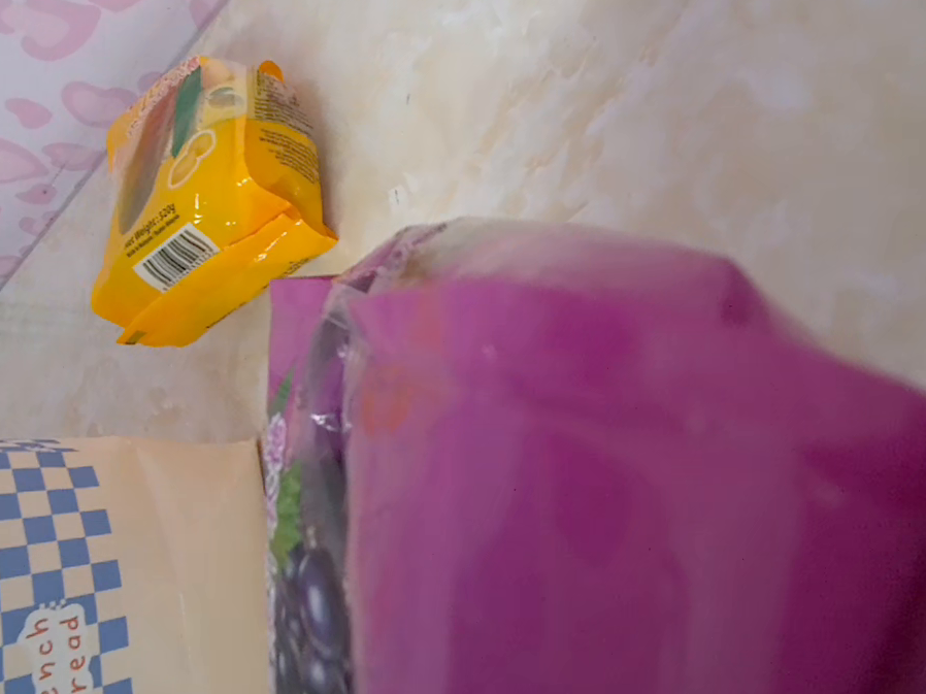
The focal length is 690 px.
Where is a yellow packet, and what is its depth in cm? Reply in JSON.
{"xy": [216, 164], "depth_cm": 34.8}
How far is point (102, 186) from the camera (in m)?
0.60
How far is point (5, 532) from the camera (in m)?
0.30
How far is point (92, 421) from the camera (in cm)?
57.5
